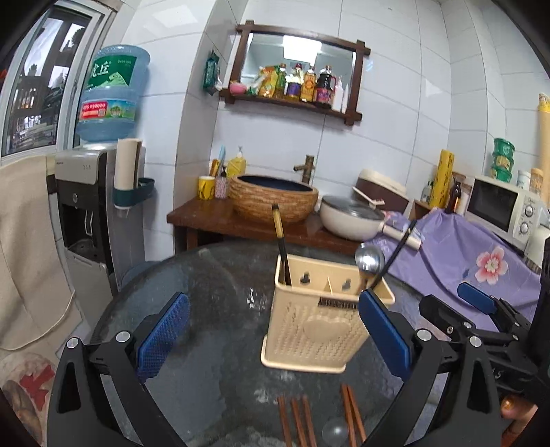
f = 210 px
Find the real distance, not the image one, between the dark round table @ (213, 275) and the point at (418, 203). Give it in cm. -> 126.5
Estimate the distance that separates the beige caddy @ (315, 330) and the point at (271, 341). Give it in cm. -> 6.0
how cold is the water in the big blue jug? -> can't tell from a photo
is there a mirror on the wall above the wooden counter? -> yes, in a wooden frame
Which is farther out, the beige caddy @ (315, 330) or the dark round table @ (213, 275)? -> dark round table
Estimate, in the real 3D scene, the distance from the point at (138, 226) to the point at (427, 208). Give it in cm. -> 152.6
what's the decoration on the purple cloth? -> It has a pink flower on it.
